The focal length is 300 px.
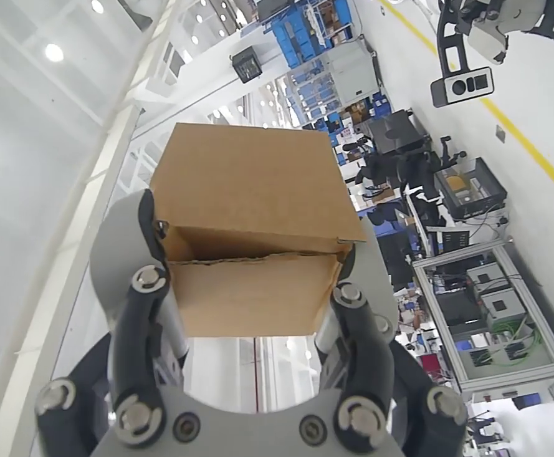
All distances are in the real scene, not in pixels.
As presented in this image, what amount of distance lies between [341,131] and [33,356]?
24.896 ft

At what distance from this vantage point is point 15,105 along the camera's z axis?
5056 millimetres

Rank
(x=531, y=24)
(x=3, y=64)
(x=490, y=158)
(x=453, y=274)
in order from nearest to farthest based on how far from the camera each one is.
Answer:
1. (x=531, y=24)
2. (x=490, y=158)
3. (x=453, y=274)
4. (x=3, y=64)

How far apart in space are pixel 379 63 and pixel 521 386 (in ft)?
17.642

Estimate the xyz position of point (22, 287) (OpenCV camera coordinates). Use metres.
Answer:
(-4.681, 1.095, 4.962)

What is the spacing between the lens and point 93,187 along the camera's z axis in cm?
614.4

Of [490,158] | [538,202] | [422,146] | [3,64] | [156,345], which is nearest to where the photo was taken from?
[156,345]

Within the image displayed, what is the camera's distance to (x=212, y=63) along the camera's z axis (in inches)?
290.63

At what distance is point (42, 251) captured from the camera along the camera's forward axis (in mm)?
5348

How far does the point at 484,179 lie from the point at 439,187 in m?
0.381

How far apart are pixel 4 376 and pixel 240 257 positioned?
6.655 metres

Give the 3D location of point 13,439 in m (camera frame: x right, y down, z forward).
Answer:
(-3.700, 2.996, 3.665)

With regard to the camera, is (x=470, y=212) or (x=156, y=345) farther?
(x=470, y=212)

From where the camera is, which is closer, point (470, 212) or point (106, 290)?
point (106, 290)

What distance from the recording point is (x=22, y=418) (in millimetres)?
3874

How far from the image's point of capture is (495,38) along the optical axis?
0.862 feet

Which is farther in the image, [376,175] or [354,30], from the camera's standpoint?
[354,30]

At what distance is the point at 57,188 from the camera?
18.658 ft

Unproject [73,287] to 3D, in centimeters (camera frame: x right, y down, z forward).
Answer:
(-373.3, 110.0, 511.1)

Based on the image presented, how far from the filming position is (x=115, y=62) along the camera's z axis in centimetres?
728.9

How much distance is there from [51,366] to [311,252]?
625.4 centimetres

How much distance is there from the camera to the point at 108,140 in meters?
6.707

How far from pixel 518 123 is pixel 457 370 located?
78.36 inches
